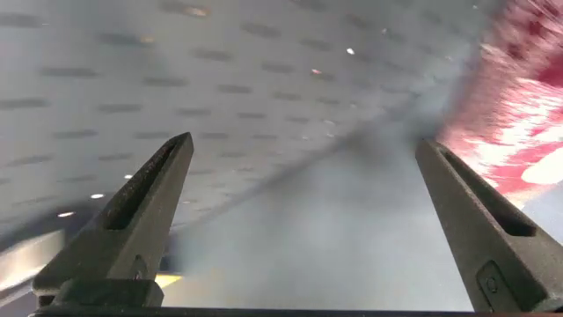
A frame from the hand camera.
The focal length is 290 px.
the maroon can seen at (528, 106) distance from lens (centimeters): 11.5
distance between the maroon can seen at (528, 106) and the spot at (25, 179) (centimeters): 24.4
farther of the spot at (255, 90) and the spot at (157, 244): spot at (255, 90)
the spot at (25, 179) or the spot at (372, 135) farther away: spot at (372, 135)
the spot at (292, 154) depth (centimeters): 24.7
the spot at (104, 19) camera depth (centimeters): 11.1
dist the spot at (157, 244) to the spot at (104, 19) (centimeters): 8.9
